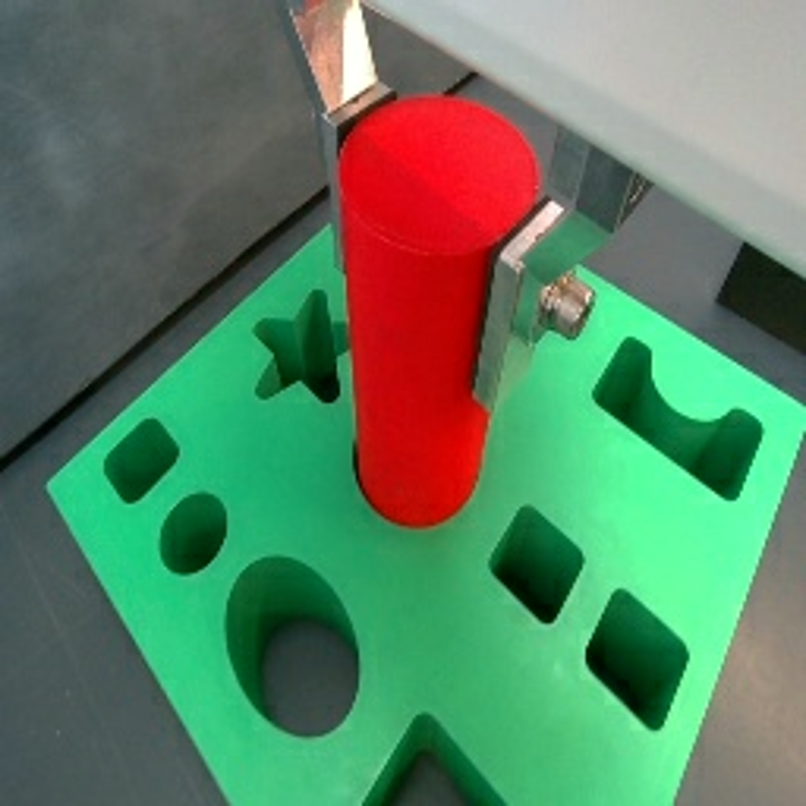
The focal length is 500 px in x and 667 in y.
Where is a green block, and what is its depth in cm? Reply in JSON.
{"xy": [565, 637], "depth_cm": 16.6}
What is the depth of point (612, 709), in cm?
15.5
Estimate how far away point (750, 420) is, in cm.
20.6
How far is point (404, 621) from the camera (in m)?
0.171
